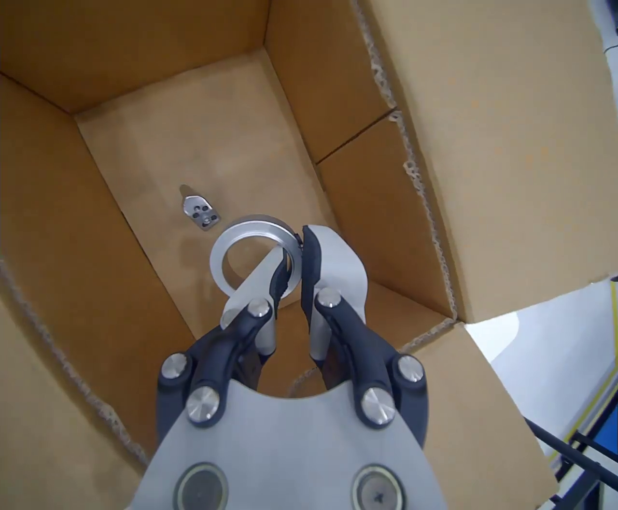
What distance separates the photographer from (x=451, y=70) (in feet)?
0.391

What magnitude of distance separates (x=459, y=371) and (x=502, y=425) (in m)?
0.044

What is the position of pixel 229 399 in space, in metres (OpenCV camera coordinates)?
(-0.018, 0.040, 0.062)

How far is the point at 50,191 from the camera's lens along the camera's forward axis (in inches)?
5.96

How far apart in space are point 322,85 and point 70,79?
8.12 inches

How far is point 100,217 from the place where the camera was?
19.9cm

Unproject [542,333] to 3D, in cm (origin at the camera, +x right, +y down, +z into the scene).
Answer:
(57.8, 19.4, 49.0)

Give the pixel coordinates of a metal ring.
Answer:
[226, 248]

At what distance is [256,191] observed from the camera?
271mm

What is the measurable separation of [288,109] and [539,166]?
0.241 m

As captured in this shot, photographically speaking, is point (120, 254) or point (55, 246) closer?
point (55, 246)

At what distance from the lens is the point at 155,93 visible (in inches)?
9.20

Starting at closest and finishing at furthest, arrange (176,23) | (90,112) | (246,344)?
(246,344) < (176,23) < (90,112)

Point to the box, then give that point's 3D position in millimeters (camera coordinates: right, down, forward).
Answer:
(435, 120), at (81, -75, 128)

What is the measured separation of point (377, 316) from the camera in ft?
0.720

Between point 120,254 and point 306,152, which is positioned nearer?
point 120,254

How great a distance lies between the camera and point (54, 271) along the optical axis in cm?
13.0

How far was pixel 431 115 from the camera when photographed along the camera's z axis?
0.418ft

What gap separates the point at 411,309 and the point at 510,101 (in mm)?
164
